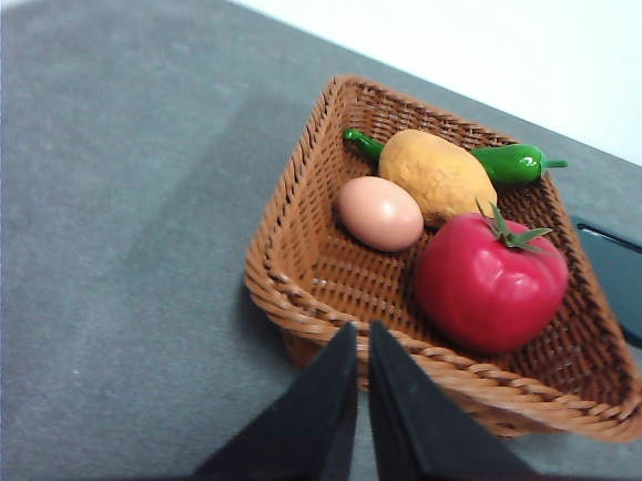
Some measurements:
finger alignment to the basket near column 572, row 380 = 11 cm to the right, then 10 cm down
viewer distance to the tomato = 25 cm
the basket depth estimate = 26 cm
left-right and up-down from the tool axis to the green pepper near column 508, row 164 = 11 cm to the right, then 3 cm down
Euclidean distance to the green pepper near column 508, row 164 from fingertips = 31 cm
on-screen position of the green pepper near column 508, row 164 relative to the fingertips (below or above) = above
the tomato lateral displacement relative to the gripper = 6 cm to the right
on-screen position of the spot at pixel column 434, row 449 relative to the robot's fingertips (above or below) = below
